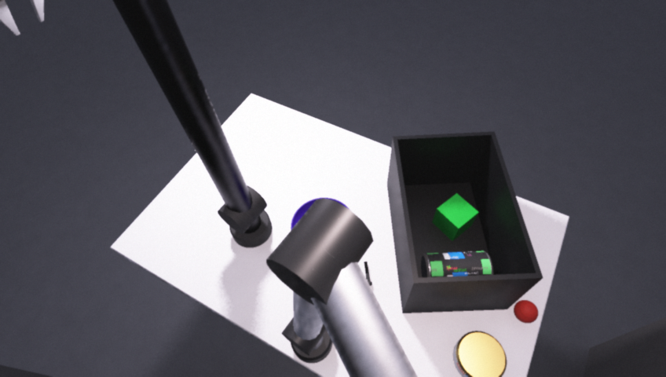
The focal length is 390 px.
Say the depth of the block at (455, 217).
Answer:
79.2 centimetres.
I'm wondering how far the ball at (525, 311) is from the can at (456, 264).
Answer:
14.4 centimetres.
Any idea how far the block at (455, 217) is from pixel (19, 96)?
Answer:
234.8 centimetres.
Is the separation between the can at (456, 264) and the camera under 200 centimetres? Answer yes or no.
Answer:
Yes.
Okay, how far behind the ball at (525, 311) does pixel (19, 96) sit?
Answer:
135.5 centimetres.
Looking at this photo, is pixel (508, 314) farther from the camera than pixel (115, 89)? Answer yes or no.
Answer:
No.
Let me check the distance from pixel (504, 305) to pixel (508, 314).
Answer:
3.5 centimetres.
